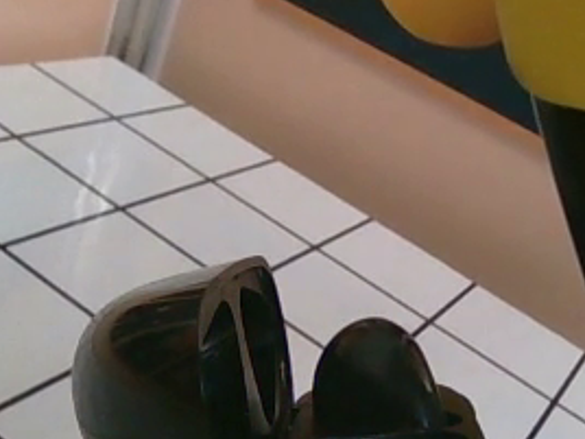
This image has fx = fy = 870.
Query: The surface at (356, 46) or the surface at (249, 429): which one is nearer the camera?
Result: the surface at (249, 429)
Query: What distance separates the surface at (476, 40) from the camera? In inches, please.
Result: roughly 27.4 in
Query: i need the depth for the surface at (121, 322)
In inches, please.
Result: roughly 3.0 in
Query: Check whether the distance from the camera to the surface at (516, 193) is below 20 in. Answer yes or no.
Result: no
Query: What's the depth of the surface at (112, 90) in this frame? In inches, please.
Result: roughly 29.6 in
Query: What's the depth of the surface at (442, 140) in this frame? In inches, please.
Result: roughly 28.7 in
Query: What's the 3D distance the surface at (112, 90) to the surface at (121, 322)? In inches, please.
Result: roughly 27.4 in
